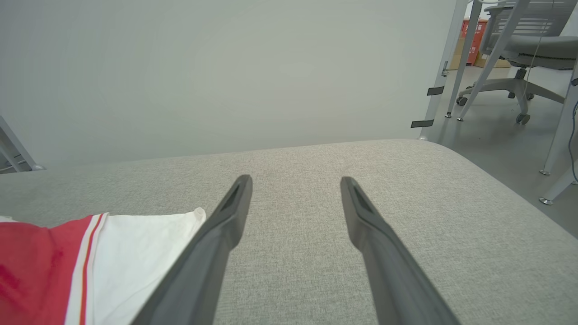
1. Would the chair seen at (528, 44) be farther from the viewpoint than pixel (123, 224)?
Yes.
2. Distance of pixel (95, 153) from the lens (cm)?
62.8 cm.
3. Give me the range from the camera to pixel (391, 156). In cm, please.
35.5 cm.
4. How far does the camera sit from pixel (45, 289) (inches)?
6.9 in.
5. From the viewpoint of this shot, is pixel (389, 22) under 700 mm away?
Yes.
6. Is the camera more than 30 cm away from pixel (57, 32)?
Yes.
